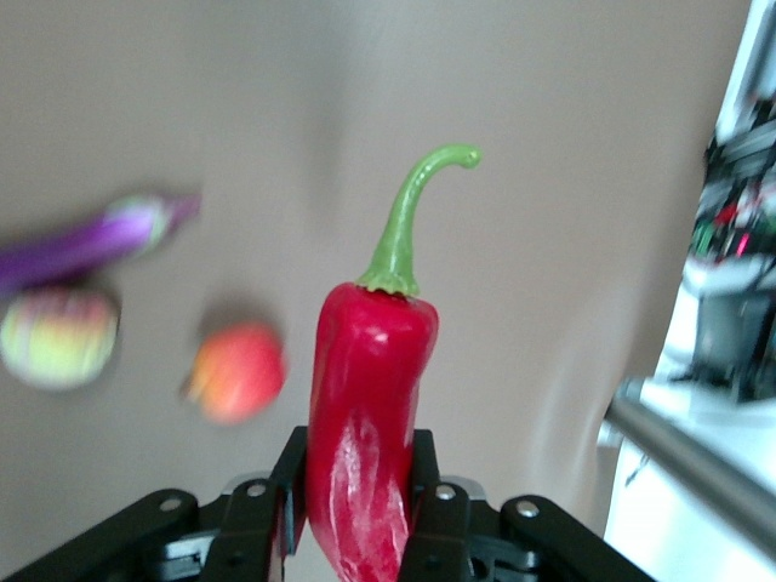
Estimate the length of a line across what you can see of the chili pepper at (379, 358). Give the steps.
Physical size: about 3.1 cm
Opposite edges: (316, 347), (424, 367)
Size in pixels = sqrt((424 - 316)^2 + (367 - 347)^2) = 110 px
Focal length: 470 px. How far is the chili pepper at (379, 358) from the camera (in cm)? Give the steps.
Depth = focal length * physical size / size in pixels = 470 * 3.1 / 110 = 13.2 cm
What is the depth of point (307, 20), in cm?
38.9
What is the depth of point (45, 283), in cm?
38.4
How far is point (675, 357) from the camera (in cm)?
51.0
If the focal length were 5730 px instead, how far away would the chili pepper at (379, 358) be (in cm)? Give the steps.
Depth = focal length * physical size / size in pixels = 5730 * 3.1 / 110 = 161.5 cm
